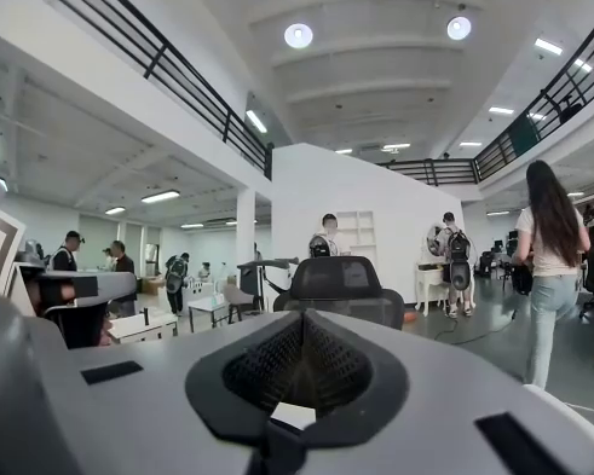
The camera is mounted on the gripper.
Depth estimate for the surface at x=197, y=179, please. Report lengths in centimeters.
337 cm
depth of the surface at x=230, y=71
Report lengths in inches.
117 in
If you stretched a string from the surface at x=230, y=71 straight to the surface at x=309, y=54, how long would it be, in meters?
2.46 m
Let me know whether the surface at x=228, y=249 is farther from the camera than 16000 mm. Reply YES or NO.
NO
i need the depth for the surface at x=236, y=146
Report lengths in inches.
125 in
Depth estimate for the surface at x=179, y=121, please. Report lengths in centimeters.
168 cm
